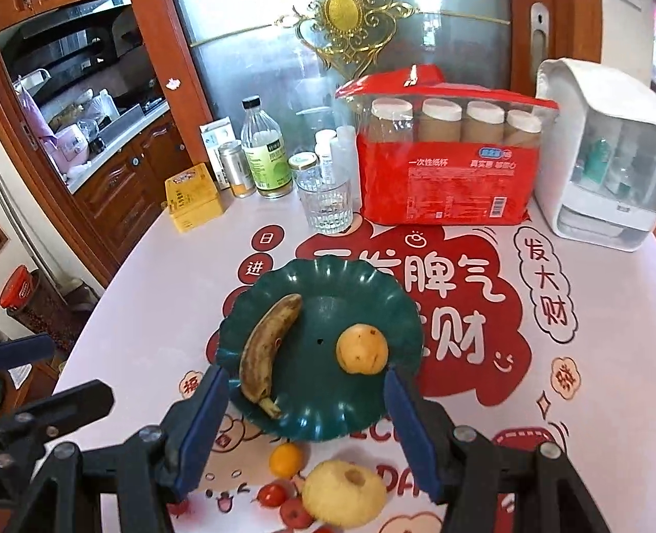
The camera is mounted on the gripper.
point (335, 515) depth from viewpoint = 18.9 centimetres
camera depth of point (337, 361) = 34.2 centimetres
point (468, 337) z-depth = 34.8 centimetres
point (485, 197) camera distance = 42.8 centimetres
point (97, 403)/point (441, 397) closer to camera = point (97, 403)
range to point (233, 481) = 26.1 centimetres
